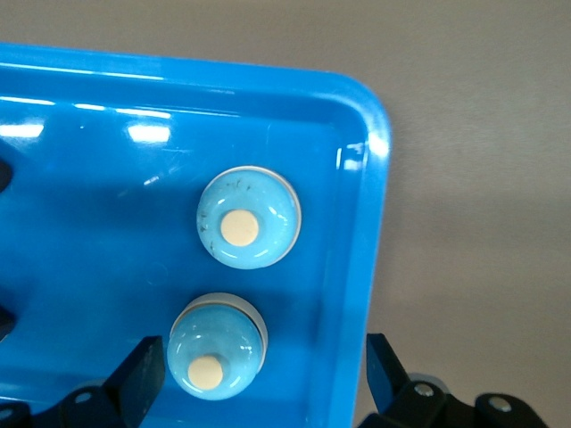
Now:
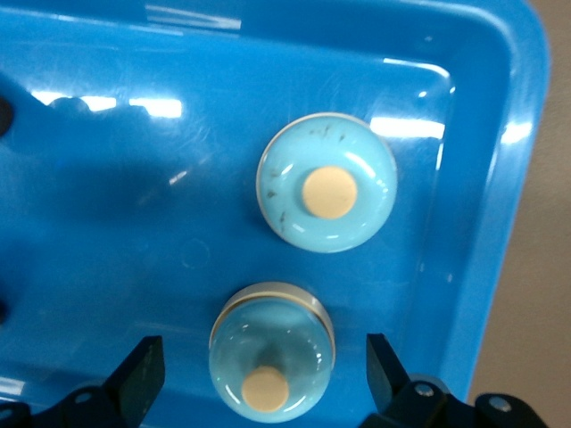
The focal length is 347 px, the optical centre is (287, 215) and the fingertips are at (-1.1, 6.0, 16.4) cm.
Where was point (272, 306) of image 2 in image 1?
[212, 310]
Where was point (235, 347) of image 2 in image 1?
[185, 342]
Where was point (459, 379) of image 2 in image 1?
[350, 357]
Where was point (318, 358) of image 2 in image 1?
[247, 347]
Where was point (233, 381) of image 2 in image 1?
[183, 368]
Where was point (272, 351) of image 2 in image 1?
[211, 344]
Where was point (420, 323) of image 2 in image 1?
[326, 316]
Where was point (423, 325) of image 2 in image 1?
[327, 317]
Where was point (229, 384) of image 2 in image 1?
[180, 370]
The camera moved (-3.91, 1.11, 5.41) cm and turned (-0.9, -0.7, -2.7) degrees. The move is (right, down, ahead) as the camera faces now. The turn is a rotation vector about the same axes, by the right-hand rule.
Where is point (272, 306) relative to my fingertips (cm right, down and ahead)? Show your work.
Same point in image 1: (212, 310)
Lens distortion: small
Corrected for the turn = (212, 310) rotated by (0.9, 0.7, 2.7) degrees = (212, 300)
Disparity in x = 212 − 272 = -60 px
Pixels from centre = 212 − 287 = -75 px
Depth = (focal length × move right − pixels from centre × move ahead) / disparity = (347 × (-3.91) − (-75) × 5.41) / (-60) = (-1356.77 − (-405.75)) / (-60) = -951.02 / (-60) = 15.9 cm
Right of the camera = (x − centre x) × depth / focal length = (272 − 287) × 15.9 / 347 = -0.7 cm
Down from the camera = (y − centre y) × depth / focal length = (306 − 215) × 15.9 / 347 = 4.2 cm
From the fingertips = (right, down, depth) − fingertips = (-0.7, 4.2, 15.9) − (-1.1, 6.0, 16.4) = (0.4, -1.8, -0.5) cm
Would the fingertips close on that exact spot? no
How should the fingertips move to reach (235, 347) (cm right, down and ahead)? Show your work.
Same point in image 1: (185, 342)
Lens distortion: small
Corrected for the turn = (185, 342) rotated by (0.9, 0.7, 2.7) degrees = (184, 331)
Disparity in x = 184 − 235 = -51 px
Pixels from centre = 184 − 287 = -103 px
Depth = (focal length × move right − pixels from centre × move ahead) / disparity = (347 × (-3.91) − (-103) × 5.41) / (-51) = (-1356.77 − (-557.23)) / (-51) = -799.54 / (-51) = 15.7 cm
Right of the camera = (x − centre x) × depth / focal length = (235 − 287) × 15.7 / 347 = -2.4 cm
Down from the camera = (y − centre y) × depth / focal length = (347 − 215) × 15.7 / 347 = 6.0 cm
From the fingertips = (right, down, depth) − fingertips = (-2.4, 6.0, 15.7) − (-1.1, 6.0, 16.4) = (-1.3, 0.0, -0.7) cm
Would the fingertips close on that exact spot? yes
